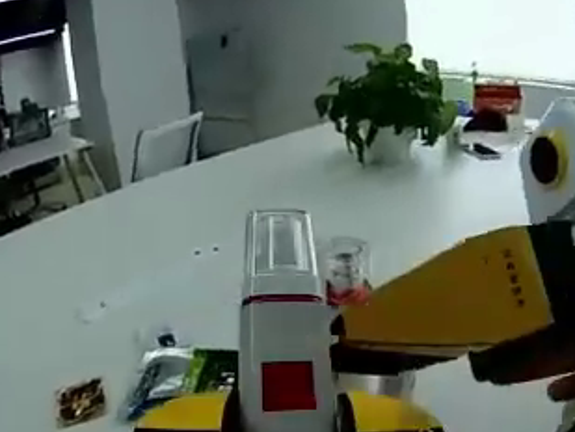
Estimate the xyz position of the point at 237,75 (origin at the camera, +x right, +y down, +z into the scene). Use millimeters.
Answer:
(-454, -1269, 3391)

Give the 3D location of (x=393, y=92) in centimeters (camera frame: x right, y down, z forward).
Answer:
(27.3, -31.8, 95.4)

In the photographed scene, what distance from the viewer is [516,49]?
6.295ft

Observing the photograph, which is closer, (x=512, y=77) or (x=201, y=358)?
(x=201, y=358)

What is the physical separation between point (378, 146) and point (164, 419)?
1042 millimetres

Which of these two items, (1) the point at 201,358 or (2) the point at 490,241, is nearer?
(2) the point at 490,241

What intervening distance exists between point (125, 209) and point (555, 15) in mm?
2374

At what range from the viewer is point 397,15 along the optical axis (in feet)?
7.597

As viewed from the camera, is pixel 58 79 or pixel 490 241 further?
pixel 58 79

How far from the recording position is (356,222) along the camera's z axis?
75.9 cm

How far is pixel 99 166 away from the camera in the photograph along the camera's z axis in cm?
297.3

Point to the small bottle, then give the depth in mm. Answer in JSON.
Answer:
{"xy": [348, 269], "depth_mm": 315}

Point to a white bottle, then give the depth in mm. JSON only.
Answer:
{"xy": [287, 393], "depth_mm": 99}

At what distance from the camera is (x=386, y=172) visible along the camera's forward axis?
103.6 centimetres

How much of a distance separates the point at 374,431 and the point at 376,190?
0.852 m

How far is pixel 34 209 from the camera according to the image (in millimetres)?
3099

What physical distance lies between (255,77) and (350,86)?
96.70 inches

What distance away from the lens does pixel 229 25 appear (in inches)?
128.24

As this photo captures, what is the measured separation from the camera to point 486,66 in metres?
2.091

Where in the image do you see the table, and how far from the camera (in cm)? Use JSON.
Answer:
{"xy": [19, 328], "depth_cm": 50.9}

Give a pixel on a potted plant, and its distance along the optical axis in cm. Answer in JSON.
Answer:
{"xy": [387, 101], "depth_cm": 95.9}
